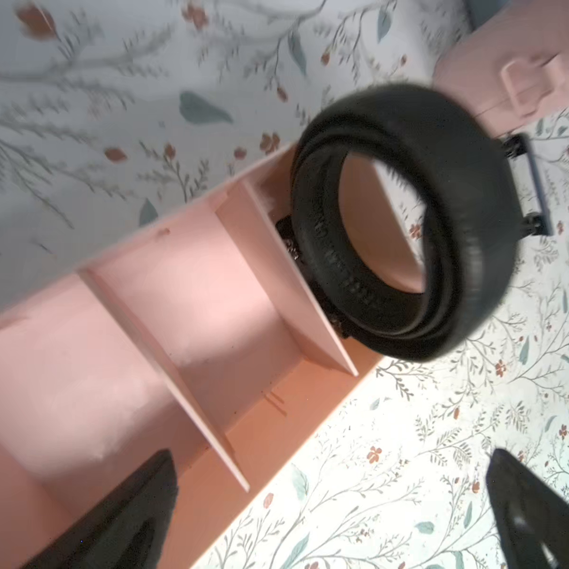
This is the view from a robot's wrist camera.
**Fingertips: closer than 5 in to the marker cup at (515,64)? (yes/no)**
no

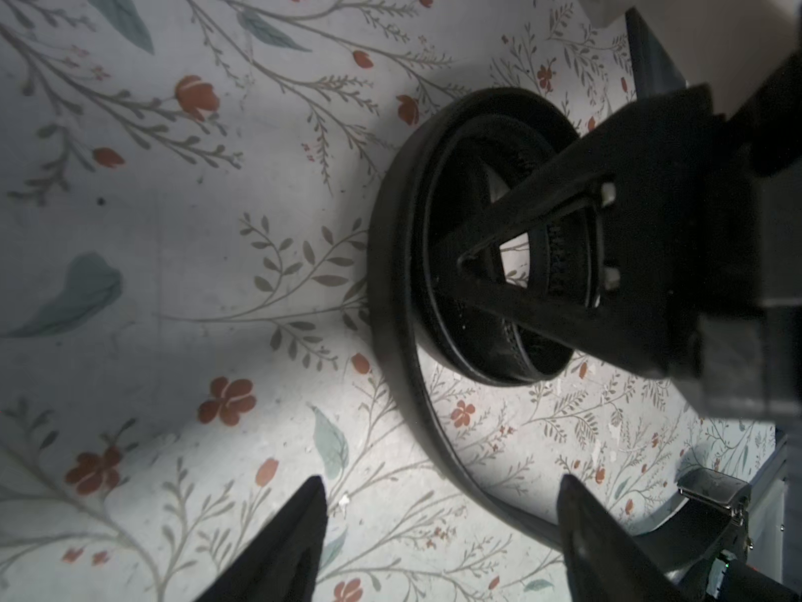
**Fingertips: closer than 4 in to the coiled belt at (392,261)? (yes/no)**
yes

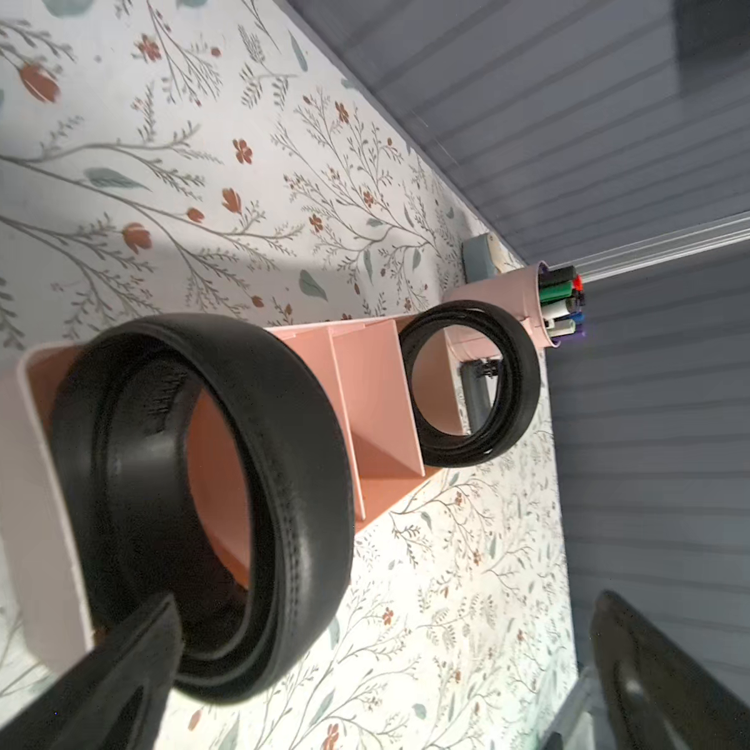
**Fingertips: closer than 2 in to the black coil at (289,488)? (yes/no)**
yes

